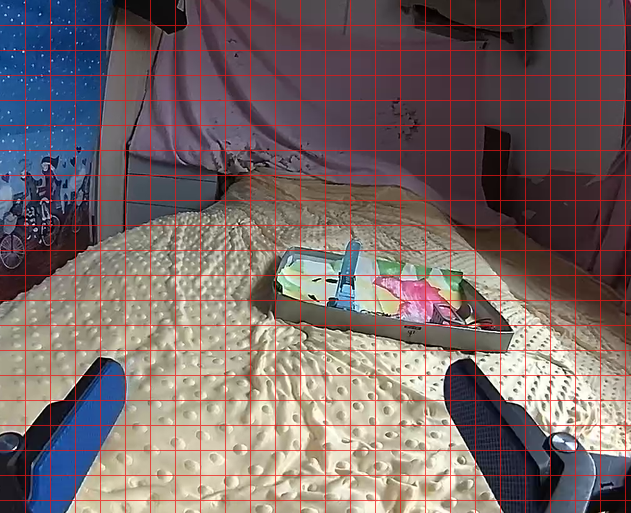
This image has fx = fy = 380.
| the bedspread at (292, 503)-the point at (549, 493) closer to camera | point at (549, 493) |
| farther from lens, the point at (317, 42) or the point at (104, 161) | point at (317, 42) |
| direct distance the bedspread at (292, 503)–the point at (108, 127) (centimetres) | 149 |
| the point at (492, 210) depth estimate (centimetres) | 173 |
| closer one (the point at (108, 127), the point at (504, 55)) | point at (108, 127) |
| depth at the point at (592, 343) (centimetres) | 68 |
